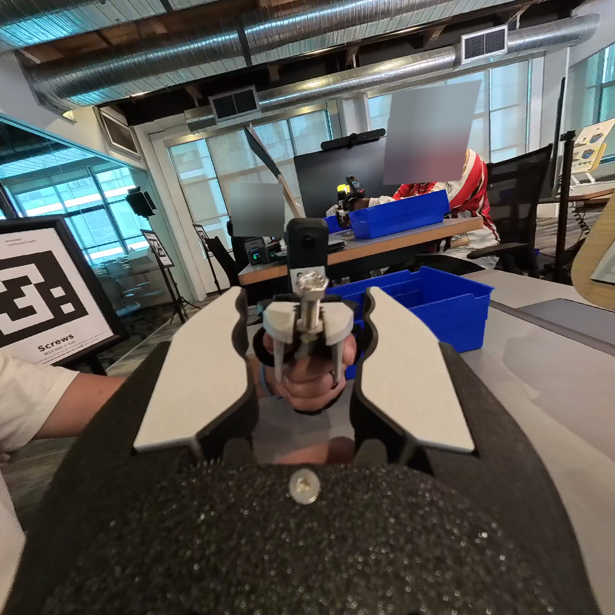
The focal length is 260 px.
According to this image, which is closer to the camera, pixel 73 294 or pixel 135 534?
pixel 135 534

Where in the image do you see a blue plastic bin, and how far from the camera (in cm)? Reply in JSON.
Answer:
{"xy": [432, 306], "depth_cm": 37.1}

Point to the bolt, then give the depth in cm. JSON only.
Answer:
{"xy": [309, 316], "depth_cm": 14.7}

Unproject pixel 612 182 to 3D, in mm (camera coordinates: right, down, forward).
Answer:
(2509, -1030, 2124)

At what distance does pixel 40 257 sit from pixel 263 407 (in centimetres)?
56.1

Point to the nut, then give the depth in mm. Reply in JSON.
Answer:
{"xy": [311, 284], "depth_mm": 134}

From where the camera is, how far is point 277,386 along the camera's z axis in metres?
0.310

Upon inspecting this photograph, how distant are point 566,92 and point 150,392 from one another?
23.753ft

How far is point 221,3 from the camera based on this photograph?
2.486 metres

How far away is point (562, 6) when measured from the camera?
3.847m

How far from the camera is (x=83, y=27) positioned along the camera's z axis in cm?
204.2

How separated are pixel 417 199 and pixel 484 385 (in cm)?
91.2

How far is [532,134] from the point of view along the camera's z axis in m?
4.743

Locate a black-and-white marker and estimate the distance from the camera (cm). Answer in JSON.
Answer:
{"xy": [40, 299], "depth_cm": 52.6}

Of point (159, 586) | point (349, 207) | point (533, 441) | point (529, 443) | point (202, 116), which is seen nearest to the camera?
point (159, 586)

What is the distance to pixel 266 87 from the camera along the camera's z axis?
3.975 meters

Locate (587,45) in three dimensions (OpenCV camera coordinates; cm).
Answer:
(428.5, -400.6, 395.2)

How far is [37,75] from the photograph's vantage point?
2.498 m

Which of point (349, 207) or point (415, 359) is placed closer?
point (415, 359)

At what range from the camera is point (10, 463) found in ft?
5.504

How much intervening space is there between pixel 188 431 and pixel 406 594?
0.168ft

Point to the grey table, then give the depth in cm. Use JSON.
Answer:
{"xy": [532, 349], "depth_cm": 38.6}
